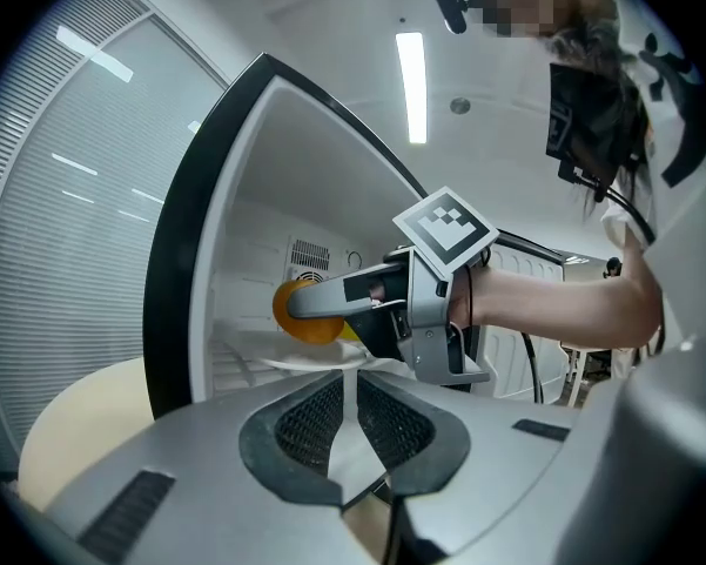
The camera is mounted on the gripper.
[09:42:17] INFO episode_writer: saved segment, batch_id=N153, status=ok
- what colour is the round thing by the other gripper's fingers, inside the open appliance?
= orange
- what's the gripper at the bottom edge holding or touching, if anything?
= the end of a white handle
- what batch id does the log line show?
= the batch id in the log is N153.
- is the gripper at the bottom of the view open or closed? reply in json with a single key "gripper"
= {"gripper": "closed"}
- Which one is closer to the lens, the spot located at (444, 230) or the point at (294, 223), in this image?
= spot located at (444, 230)
